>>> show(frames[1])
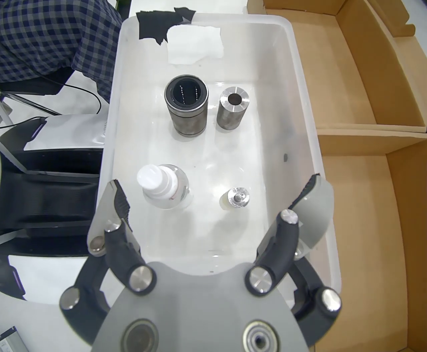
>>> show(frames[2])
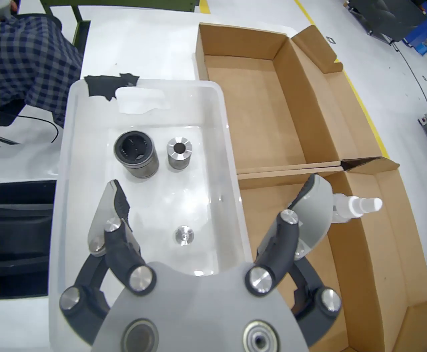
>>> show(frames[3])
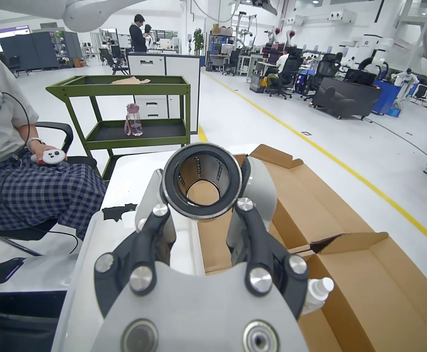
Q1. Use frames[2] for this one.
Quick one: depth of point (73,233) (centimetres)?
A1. 17.1

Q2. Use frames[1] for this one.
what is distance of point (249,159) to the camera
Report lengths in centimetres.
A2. 24.3

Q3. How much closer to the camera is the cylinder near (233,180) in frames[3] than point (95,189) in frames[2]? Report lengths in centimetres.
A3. 14.6

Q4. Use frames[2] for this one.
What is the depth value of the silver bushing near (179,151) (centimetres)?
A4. 25.6

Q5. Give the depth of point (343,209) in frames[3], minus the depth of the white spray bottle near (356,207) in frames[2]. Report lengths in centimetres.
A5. 26.6

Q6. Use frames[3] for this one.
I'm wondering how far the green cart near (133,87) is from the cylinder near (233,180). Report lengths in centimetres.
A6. 92.0

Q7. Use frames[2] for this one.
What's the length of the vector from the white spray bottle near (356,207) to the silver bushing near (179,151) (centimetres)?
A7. 24.9

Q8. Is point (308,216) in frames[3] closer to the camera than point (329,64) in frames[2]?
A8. Yes.

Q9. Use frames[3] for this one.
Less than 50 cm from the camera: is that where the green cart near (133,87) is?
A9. No.

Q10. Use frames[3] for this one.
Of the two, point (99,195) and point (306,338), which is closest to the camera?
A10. point (306,338)

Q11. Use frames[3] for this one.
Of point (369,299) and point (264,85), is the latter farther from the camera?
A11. Yes.

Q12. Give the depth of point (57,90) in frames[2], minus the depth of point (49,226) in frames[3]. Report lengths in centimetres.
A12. -19.1

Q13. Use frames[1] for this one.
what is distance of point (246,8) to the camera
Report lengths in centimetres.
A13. 31.2

